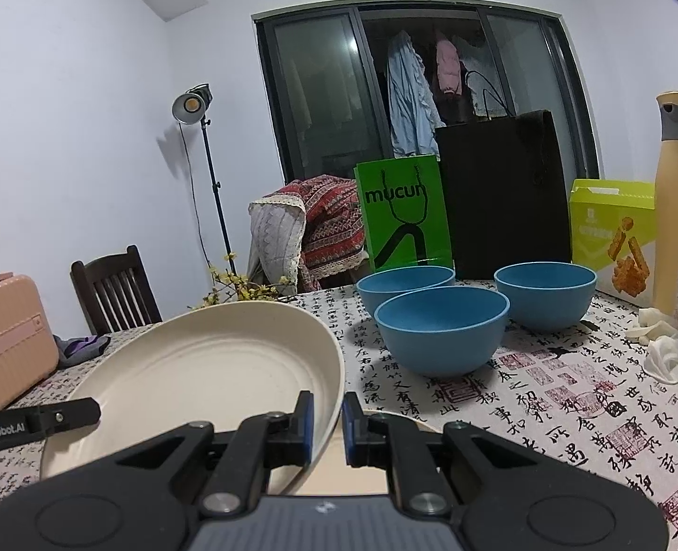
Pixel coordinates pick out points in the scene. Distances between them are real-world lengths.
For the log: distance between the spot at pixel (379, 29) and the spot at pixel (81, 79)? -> 7.3 ft
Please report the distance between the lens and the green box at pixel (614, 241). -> 1.5 ft
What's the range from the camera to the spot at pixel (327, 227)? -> 4.3 ft
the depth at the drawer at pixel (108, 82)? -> can't see any drawer
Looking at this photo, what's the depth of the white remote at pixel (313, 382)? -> not in the image
